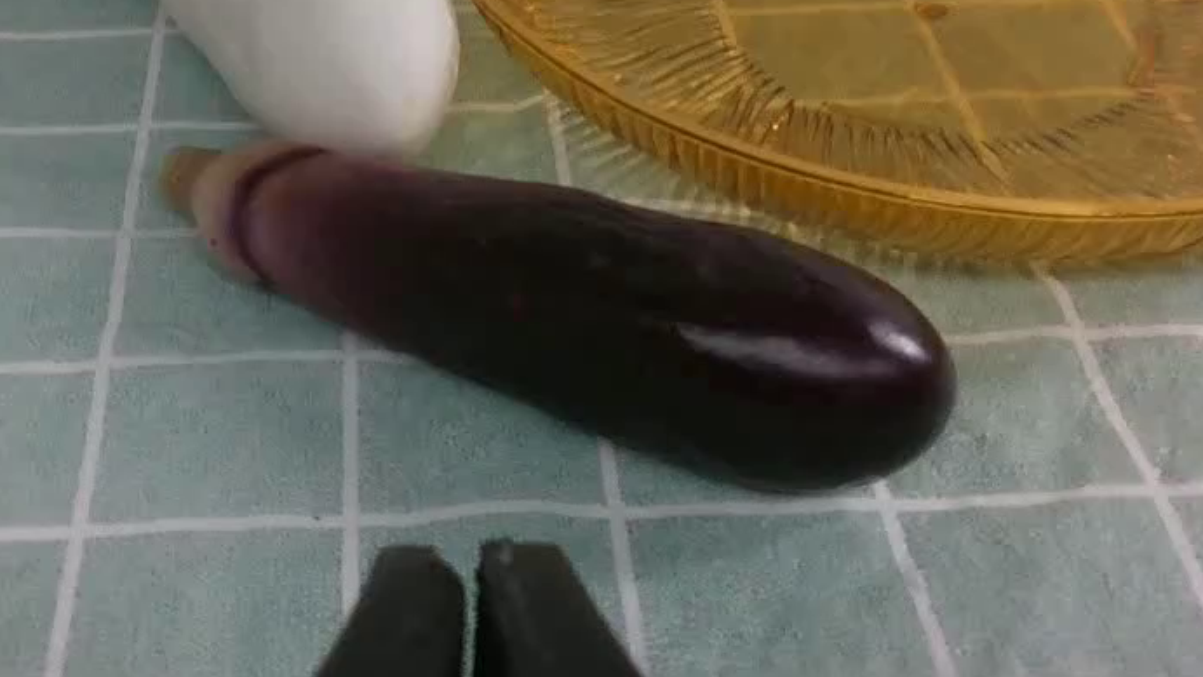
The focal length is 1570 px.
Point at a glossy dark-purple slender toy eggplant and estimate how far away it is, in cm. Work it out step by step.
Location: (704, 341)
Edges: (521, 400), (589, 194)
Span in the image = √((589 - 521)² + (400 - 194)²) = 217 px
Physical span ≈ 3.8 cm
Distance from the camera = focal length · physical span / span in the image = 1570 · 3.8 / 217 = 27.5 cm
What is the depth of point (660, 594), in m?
0.258
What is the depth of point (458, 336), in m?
0.275
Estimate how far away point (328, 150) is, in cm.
31.0
